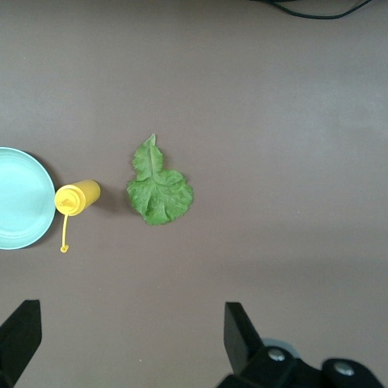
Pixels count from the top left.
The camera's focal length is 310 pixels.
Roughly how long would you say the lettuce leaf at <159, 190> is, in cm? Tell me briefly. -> I'd put the lettuce leaf at <159, 190> at 14.5cm.
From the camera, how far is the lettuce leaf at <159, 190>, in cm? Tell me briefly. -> It's roughly 59.9cm from the lens.
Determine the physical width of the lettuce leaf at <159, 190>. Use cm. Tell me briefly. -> About 10.2cm.
